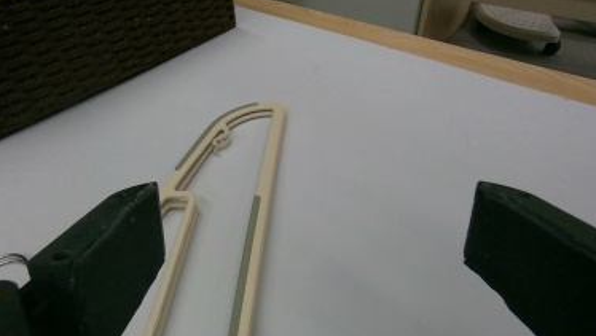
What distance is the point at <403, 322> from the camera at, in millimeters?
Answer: ~208 mm
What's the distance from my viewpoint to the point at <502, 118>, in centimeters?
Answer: ~34.2 cm
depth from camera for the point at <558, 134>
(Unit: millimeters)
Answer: ~323 mm
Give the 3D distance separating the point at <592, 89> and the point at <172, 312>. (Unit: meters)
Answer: ~0.483 m
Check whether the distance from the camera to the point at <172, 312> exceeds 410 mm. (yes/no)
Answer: no
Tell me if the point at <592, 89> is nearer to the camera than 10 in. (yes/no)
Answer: no
